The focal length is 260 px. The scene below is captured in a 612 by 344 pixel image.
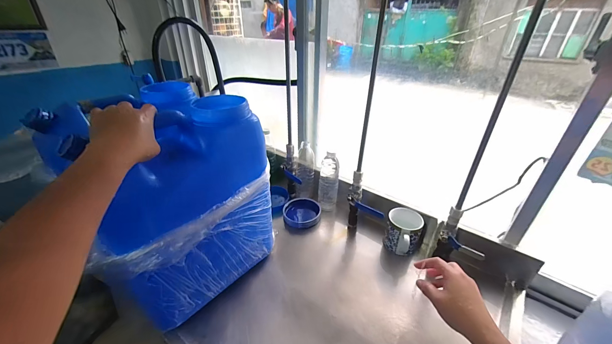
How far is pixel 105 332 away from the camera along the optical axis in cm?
137.9

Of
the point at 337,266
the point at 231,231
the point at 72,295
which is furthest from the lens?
the point at 337,266

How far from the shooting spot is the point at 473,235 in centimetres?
66.2

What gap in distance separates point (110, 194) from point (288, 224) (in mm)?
569

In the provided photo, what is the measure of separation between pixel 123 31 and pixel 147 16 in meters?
0.117

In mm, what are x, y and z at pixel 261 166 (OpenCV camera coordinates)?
(-96, -12, 556)

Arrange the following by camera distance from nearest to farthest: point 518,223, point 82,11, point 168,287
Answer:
1. point 168,287
2. point 518,223
3. point 82,11

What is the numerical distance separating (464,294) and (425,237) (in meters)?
0.430

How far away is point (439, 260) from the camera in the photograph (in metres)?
0.411

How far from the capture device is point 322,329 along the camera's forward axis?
0.558 m

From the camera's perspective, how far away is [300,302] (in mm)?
602

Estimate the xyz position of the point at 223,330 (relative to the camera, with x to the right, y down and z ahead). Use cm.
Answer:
(-17.7, 33.9, 55.7)

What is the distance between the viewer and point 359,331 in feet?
1.808

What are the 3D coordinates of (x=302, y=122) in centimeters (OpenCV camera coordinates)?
(-1.1, -18.2, 96.4)

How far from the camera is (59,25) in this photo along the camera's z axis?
0.976 m

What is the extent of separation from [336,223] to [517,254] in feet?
1.637

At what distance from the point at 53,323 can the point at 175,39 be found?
125.5cm

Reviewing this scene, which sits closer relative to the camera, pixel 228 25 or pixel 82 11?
pixel 82 11

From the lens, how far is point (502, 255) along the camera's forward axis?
639mm

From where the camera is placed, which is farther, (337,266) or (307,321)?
(337,266)

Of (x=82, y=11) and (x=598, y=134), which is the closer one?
(x=598, y=134)

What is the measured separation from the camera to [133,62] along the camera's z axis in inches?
46.13

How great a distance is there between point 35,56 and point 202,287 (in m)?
1.120
